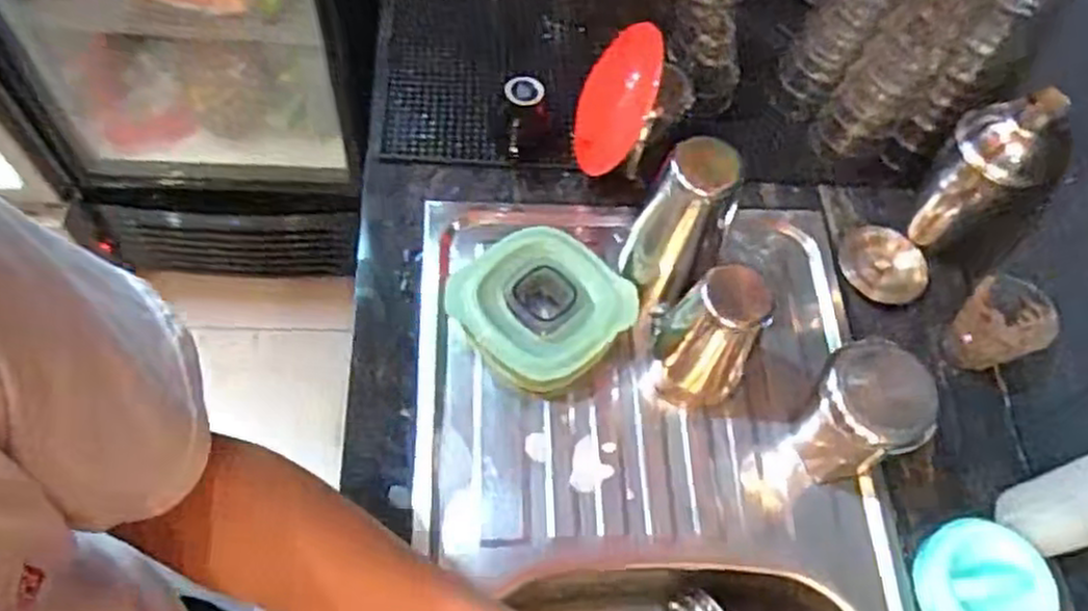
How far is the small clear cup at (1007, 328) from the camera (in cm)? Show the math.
Opposite edges: (944, 330), (1059, 330)
Physical span ≈ 10.6 cm
Span in the image = 1059 - 944 = 115 px
Focal length ≈ 780 px
Distance = focal length * physical span / span in the image = 780 * 10.6 / 115 = 71.9 cm
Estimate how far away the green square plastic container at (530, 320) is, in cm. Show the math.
Opposite edges: (485, 249), (599, 361)
Physical span ≈ 14.2 cm
Span in the image = sqrt((599 - 485)^2 + (361 - 249)^2) = 160 px
Distance = focal length * physical span / span in the image = 780 * 14.2 / 160 = 69.2 cm
